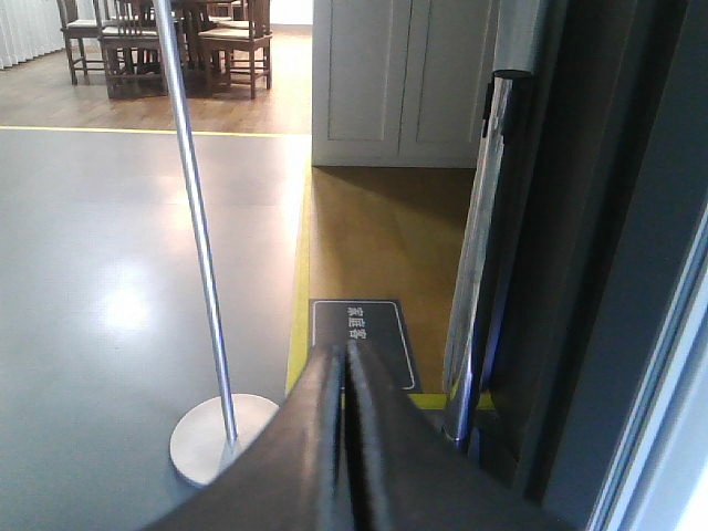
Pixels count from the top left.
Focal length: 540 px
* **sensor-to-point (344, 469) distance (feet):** 0.4
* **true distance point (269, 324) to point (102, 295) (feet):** 1.8
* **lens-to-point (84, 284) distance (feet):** 6.0
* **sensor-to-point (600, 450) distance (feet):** 1.1
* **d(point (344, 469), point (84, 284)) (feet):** 6.3
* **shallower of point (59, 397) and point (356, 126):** point (59, 397)
